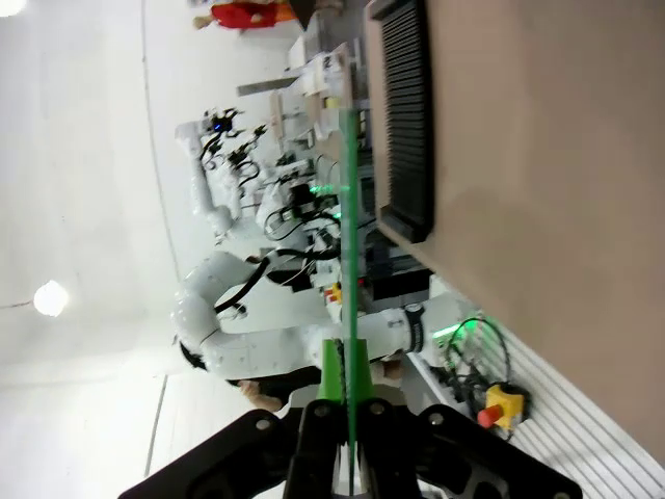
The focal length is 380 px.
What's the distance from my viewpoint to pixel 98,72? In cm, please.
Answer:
Close to 361.8 cm.
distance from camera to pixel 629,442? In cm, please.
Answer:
Somewhere near 39.2 cm.
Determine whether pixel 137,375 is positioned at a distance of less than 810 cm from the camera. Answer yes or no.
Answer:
yes
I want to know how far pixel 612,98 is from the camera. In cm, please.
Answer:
26.0 cm.
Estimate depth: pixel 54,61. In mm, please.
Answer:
It's roughly 3337 mm from the lens.
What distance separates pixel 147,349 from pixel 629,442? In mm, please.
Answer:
They're about 4847 mm apart.
